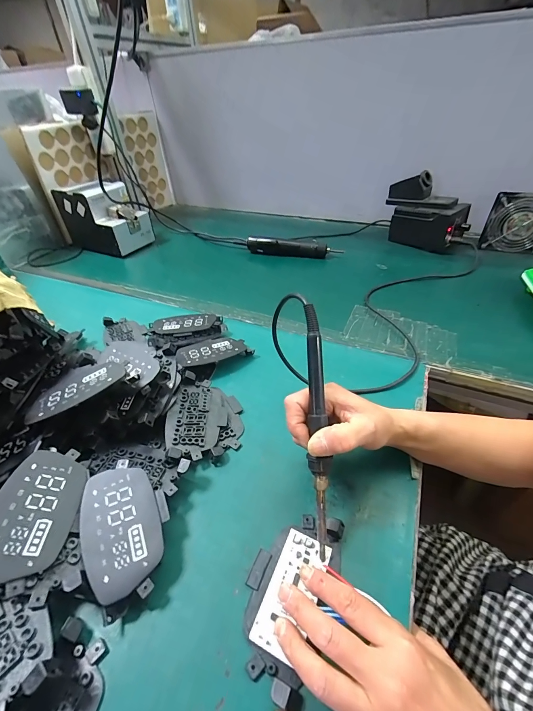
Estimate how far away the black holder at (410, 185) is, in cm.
75.2
